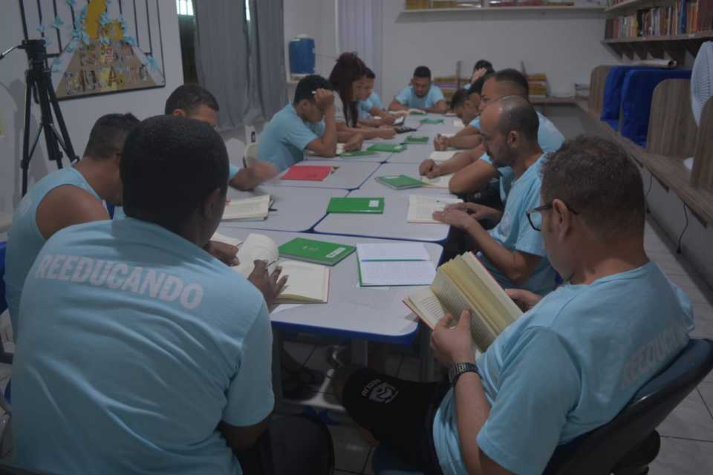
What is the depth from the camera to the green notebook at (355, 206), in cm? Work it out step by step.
Edge pixels: (327, 205), (384, 205)
Actual size across the line of sight ≈ 23.6 cm
Size in pixels = 384 − 327 = 57 px
Focal length ≈ 550 px
Distance from the camera = focal length × actual size / size in pixels = 550 × 23.6 / 57 = 227.7 cm
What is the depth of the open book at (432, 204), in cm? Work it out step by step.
Edge pixels: (409, 196), (461, 201)
Actual size across the line of sight ≈ 21.5 cm
Size in pixels = √((461 − 409)² + (201 − 196)²) = 52 px
Distance from the camera = focal length × actual size / size in pixels = 550 × 21.5 / 52 = 227.4 cm
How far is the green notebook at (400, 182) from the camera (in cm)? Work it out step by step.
Edge pixels: (378, 182), (423, 182)
Actual size across the line of sight ≈ 21.9 cm
Size in pixels = 423 − 378 = 45 px
Distance from the camera = focal length × actual size / size in pixels = 550 × 21.9 / 45 = 267.7 cm
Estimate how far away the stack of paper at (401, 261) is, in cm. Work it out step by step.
Edge pixels: (357, 266), (435, 264)
Actual size across the line of sight ≈ 23.6 cm
Size in pixels = √((435 − 357)² + (266 − 264)²) = 78 px
Distance from the camera = focal length × actual size / size in pixels = 550 × 23.6 / 78 = 166.4 cm
